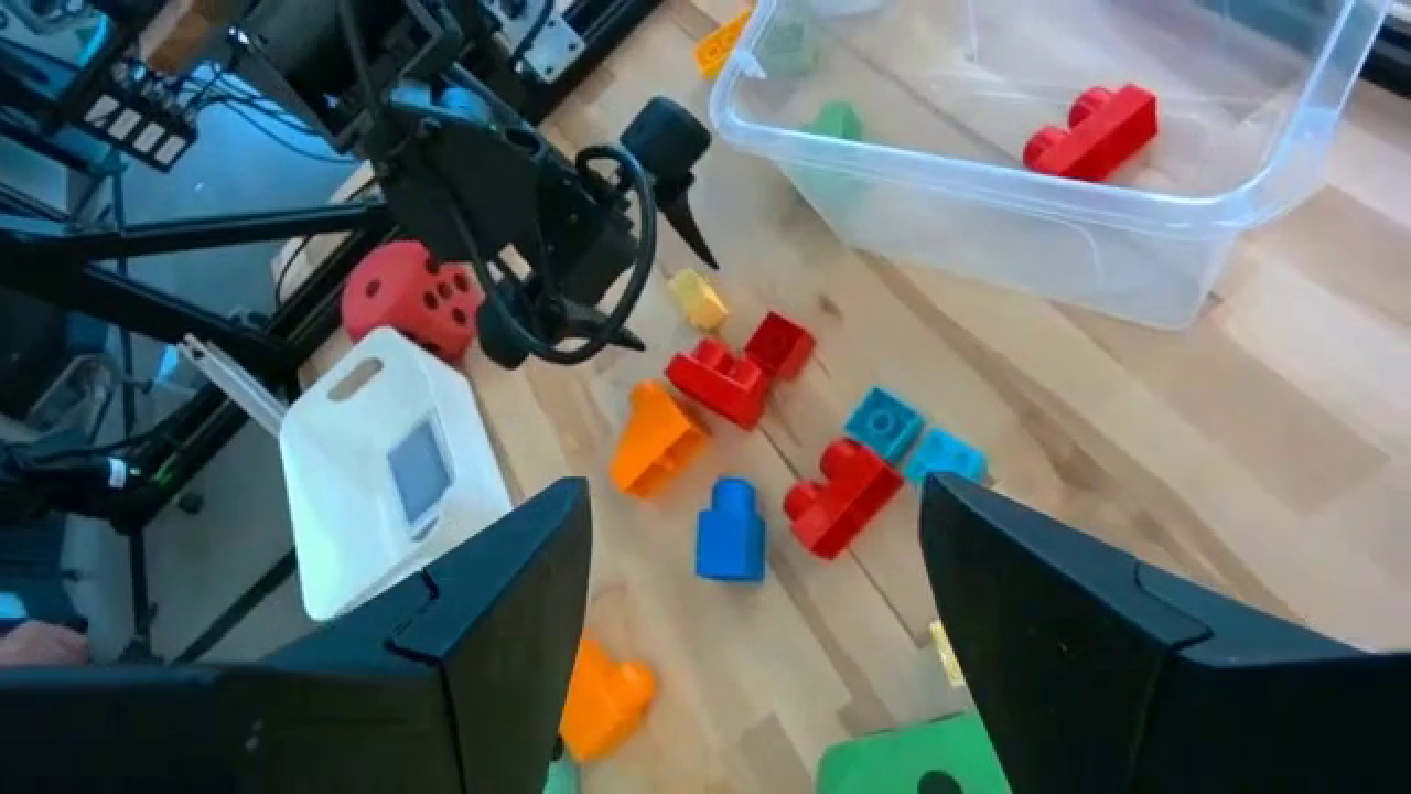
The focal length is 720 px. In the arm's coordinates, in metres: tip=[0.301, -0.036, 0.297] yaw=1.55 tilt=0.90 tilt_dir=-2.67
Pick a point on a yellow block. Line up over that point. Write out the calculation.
Yellow block: at (702, 307)
Spot straight below the gripper: (1046, 642)
Offset right in the picture ≈ -0.175 m
Offset up in the picture ≈ 0.221 m
Picture right, in the arm's axes = (cos(yaw), sin(yaw)) = (cos(1.55), sin(1.55)) = (0.021, 1.000)
Picture up, in the arm's axes = (-sin(yaw), cos(yaw)) = (-1.000, 0.021)
Move = offset right * picture right + offset up * picture up = -0.175 * (0.021, 1.000) + 0.221 * (-1.000, 0.021) = (-0.225, -0.170) m
Goal = tip + move = (0.301, -0.036) + (-0.225, -0.170) = (0.076, -0.206) m
Length of the move = sqrt((-0.225)^2 + (-0.170)^2) = 0.282 m
Already lined up (within 0.02 m)? 0.282 >= 0.02, so no
